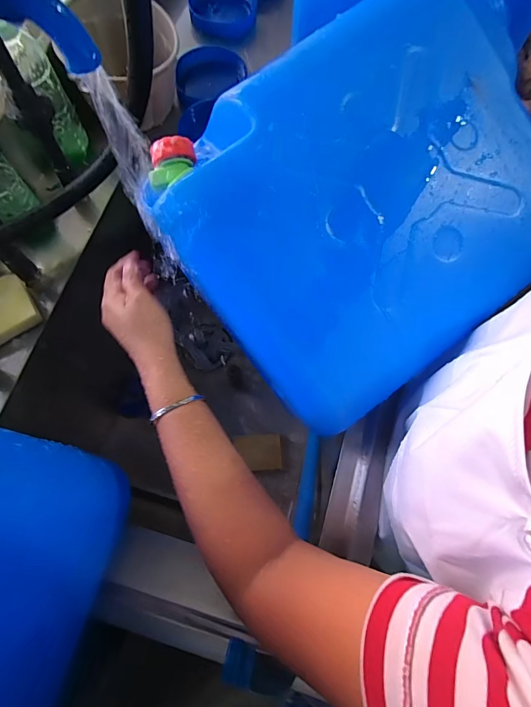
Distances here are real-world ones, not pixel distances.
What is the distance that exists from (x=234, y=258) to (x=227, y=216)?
3.5 cm

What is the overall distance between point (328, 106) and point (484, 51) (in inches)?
6.42

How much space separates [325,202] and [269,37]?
619mm

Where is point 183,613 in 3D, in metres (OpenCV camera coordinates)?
(-0.092, 0.293, 0.411)

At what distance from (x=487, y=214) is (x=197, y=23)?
0.653 metres

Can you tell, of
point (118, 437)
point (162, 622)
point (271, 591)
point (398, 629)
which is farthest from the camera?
point (118, 437)

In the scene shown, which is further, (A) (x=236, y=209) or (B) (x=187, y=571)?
(B) (x=187, y=571)

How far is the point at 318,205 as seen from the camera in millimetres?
333

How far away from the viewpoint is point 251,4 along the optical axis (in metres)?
0.719

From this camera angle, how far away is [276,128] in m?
0.331

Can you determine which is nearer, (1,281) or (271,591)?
(271,591)

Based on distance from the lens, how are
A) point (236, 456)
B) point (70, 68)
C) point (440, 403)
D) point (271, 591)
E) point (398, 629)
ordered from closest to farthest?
1. point (398, 629)
2. point (70, 68)
3. point (271, 591)
4. point (440, 403)
5. point (236, 456)

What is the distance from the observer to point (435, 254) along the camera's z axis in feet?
1.147

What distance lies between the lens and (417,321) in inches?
13.78

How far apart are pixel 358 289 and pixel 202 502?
229mm

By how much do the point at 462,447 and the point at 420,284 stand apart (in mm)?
181

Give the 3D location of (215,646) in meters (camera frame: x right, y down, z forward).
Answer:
(-0.054, 0.313, 0.391)

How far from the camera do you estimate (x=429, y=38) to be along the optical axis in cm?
35.3

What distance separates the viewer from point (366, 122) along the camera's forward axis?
1.115 feet

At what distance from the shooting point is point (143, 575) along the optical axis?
0.439 m

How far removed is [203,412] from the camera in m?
0.354

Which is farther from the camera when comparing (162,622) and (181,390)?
(162,622)

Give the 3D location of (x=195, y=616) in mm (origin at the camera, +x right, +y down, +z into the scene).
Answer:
(-79, 295, 410)
